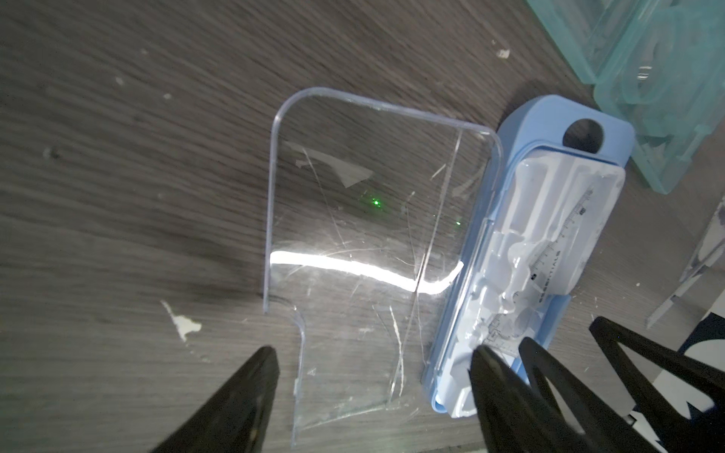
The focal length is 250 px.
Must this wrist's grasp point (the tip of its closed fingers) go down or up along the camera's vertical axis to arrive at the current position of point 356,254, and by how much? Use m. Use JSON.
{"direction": "up", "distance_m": 0.035}

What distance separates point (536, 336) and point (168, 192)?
9.26 inches

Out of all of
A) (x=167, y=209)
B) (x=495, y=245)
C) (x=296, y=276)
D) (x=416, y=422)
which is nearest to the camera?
(x=167, y=209)

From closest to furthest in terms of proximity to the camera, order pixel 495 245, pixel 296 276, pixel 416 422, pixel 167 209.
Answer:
1. pixel 167 209
2. pixel 296 276
3. pixel 495 245
4. pixel 416 422

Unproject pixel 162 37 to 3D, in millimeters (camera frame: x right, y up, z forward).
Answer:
(-59, 49, 73)

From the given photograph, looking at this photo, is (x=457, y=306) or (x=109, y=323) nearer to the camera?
(x=109, y=323)

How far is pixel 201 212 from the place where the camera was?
92 millimetres

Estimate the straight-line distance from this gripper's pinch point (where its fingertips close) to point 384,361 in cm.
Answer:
7.1

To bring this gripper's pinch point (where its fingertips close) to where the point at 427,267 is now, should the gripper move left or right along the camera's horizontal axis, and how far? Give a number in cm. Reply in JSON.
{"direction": "right", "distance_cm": 3.5}

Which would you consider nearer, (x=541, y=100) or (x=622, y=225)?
(x=541, y=100)

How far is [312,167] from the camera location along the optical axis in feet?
0.332

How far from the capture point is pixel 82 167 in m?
0.076

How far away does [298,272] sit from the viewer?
115mm

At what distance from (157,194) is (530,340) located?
20.9cm

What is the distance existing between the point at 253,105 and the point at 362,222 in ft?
0.203

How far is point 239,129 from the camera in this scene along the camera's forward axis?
0.088m

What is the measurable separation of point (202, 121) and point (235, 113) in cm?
1.0

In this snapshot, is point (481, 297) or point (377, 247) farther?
point (481, 297)

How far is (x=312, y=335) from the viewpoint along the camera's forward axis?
130mm

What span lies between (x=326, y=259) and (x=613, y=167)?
16.8cm

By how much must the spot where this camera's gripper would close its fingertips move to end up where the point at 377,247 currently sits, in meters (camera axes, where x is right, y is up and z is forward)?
(0.005, 0.038, 0.031)

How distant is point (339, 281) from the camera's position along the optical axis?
0.125m

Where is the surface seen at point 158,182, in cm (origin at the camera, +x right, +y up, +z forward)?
(-6.9, 1.2, 8.4)

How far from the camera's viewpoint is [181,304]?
0.100 m

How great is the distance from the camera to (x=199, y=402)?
11.8cm

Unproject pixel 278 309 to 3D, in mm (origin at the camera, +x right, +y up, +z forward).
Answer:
(-40, -39, 117)

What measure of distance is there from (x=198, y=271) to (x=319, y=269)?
0.048m
